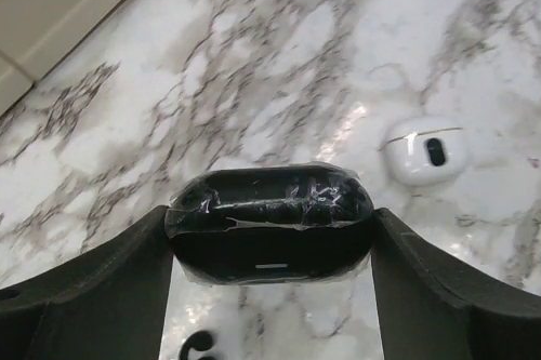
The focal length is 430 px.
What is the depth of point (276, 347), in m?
0.250
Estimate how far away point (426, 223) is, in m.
0.278
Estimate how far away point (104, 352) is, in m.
0.087
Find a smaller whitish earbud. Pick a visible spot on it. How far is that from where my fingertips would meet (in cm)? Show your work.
Where the fingertips would meet: pixel (274, 219), depth ≈ 14.9 cm
Smaller whitish earbud: pixel (423, 147), depth ≈ 26.8 cm
Ahead = object depth - fingertip depth = 26.8 - 14.9 = 11.9 cm
Right of the fingertips ≈ 8.9 cm
Down from the fingertips ≈ -3.1 cm
Distance = √(ahead² + right² + down²) = √(11.9² + 8.9² + (-3.1)²) = 15.2 cm
